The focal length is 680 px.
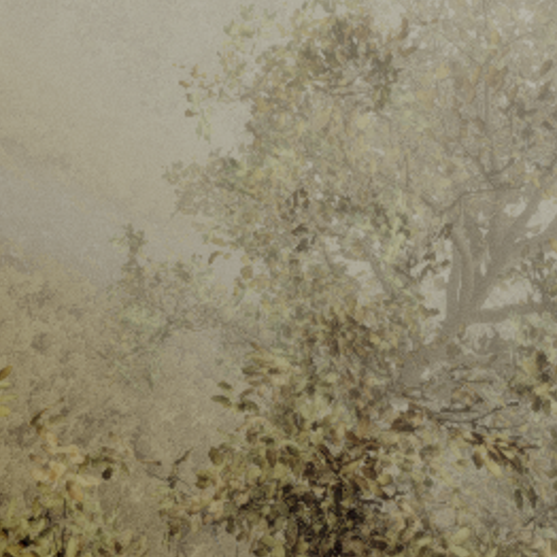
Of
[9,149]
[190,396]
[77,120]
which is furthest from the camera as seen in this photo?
[77,120]

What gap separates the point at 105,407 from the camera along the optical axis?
37.1 ft

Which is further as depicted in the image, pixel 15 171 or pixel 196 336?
pixel 196 336

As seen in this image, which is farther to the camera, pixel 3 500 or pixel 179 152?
pixel 179 152

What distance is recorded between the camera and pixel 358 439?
473cm

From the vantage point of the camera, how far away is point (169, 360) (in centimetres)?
1337

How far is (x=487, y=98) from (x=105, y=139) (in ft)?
40.2

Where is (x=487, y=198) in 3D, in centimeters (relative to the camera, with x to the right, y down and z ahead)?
(329, -137, 1131)

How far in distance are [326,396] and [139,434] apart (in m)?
7.91

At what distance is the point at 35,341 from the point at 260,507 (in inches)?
283

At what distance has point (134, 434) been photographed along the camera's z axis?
12105 millimetres

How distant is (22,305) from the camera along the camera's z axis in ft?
38.0

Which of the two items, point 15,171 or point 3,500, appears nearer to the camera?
point 3,500

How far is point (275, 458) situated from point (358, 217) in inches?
115

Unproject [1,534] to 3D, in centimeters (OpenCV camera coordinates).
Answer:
(-116, 102, 297)

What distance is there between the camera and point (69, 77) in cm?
1920

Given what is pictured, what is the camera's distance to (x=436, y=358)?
10.2 m

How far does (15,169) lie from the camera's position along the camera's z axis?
553 inches

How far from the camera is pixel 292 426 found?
475cm

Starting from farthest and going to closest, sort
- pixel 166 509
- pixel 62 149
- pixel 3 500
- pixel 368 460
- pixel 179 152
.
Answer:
pixel 179 152 > pixel 62 149 > pixel 3 500 > pixel 166 509 > pixel 368 460

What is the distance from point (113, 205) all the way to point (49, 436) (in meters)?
14.5

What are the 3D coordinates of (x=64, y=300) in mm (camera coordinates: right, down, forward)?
(-3751, 335, 11826)

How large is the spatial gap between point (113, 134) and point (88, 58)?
4851mm
